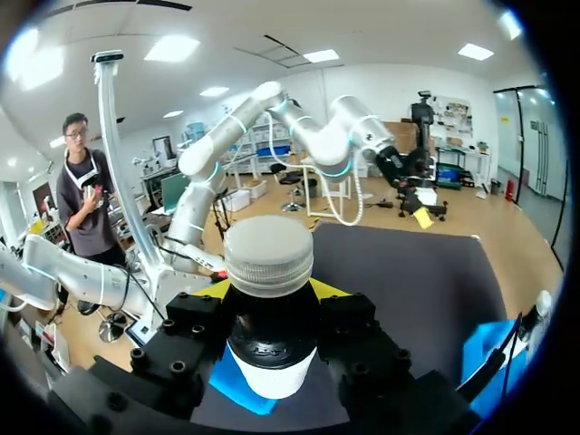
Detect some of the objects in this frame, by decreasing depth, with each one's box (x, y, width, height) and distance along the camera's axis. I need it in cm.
- blue storage bin: [256, 146, 35, 10], 424.2 cm
- white storage box: [243, 180, 23, 19], 324.1 cm
- black office chair: [270, 163, 34, 49], 303.9 cm
- white storage box: [217, 189, 33, 23], 293.5 cm
- green monitor: [161, 174, 29, 40], 104.3 cm

